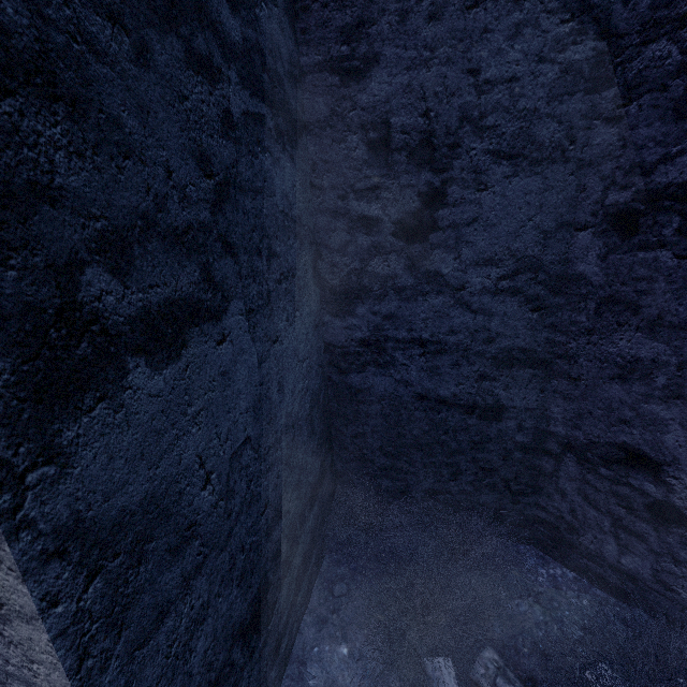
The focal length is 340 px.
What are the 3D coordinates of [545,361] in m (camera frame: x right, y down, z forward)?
(1.59, 0.14, 2.70)

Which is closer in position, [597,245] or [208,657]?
[208,657]

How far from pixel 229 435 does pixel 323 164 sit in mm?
2129

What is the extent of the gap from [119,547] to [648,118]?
3.27 metres

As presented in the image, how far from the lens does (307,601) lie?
2.74 meters

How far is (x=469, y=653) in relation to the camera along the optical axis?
221cm

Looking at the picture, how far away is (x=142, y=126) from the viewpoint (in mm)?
1138

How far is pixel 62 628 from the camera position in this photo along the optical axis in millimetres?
903

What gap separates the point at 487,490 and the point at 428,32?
359cm

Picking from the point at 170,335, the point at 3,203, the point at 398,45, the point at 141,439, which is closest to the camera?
the point at 3,203

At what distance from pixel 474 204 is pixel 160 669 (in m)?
2.99

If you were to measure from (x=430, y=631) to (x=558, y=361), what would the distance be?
2.16m

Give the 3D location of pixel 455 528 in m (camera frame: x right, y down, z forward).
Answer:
(0.93, 1.54, 2.86)

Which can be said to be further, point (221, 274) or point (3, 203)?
point (221, 274)

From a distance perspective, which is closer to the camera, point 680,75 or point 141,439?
point 141,439

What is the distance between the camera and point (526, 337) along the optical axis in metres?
2.68

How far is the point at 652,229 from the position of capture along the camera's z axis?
6.81ft

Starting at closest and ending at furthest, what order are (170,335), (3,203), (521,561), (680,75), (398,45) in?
(3,203)
(170,335)
(680,75)
(398,45)
(521,561)

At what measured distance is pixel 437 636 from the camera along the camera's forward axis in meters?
2.32

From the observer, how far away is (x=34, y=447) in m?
0.84

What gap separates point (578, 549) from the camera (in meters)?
2.87

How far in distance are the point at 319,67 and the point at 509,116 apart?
1378 mm

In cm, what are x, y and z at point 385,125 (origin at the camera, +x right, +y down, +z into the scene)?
(31, -158, 248)
